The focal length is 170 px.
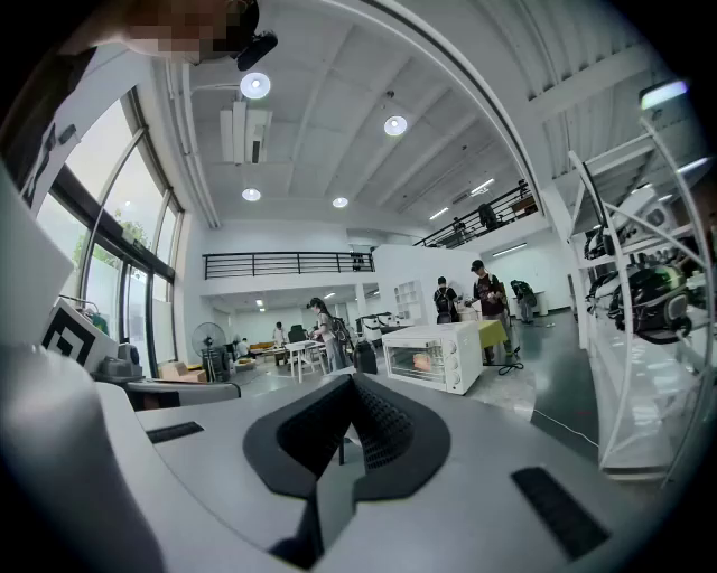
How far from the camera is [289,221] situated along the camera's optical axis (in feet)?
17.91

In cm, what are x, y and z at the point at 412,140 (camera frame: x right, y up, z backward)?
(168.2, 430.4, -373.9)

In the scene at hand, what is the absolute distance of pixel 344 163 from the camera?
4409 mm

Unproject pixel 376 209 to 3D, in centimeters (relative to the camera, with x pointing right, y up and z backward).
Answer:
(96.7, 342.0, -672.8)

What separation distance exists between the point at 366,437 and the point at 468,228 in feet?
21.19

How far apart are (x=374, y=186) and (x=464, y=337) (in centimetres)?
625.2

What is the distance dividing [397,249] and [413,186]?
2635 millimetres

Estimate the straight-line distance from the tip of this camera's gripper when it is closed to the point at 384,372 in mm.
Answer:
1071

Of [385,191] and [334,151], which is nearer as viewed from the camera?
[334,151]

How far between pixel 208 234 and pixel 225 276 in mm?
1709

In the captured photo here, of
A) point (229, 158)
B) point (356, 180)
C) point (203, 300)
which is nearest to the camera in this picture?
point (229, 158)

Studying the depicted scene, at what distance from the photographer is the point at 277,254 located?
5047 mm

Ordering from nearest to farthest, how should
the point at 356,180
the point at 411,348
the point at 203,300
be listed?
the point at 411,348 → the point at 203,300 → the point at 356,180

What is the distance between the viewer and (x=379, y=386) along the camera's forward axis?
0.09m

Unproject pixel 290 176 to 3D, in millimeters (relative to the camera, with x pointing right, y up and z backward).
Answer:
(-1893, 3397, -4280)

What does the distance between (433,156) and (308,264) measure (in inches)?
208.00

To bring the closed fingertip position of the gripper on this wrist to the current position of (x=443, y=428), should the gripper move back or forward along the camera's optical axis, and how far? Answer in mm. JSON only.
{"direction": "back", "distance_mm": 58}

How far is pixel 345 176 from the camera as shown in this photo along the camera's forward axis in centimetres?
486.8

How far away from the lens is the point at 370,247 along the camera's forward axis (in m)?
6.72

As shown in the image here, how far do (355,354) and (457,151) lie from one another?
649.9cm

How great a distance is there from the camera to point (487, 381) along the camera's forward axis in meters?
0.58

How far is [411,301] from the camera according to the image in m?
4.88

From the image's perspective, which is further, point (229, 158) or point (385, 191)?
point (385, 191)

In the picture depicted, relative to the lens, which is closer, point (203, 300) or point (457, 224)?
point (203, 300)

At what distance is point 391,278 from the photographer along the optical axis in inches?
221.59

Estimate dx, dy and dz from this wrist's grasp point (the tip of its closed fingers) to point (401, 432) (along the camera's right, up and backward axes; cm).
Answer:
(2.8, -1.0, 4.7)

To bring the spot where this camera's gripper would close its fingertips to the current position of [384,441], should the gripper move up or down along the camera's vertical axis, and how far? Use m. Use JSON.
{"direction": "down", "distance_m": 0.025}
